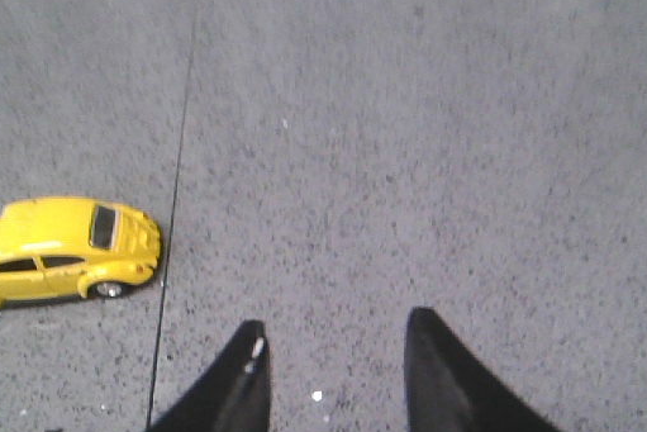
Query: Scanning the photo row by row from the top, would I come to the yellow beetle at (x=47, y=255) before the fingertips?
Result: yes
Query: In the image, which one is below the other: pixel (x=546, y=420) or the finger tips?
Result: pixel (x=546, y=420)
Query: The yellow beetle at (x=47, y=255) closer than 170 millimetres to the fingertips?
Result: no
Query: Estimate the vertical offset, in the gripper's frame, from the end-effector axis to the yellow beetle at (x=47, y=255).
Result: down 59 millimetres
